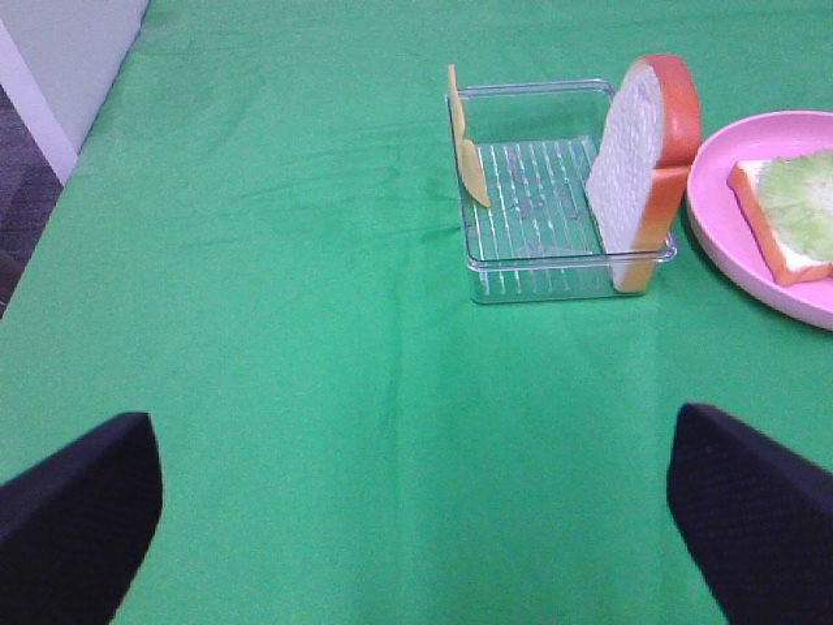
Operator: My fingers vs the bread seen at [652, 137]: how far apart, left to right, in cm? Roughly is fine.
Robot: 14 cm to the right
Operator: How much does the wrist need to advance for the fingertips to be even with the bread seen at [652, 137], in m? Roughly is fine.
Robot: 0.27 m
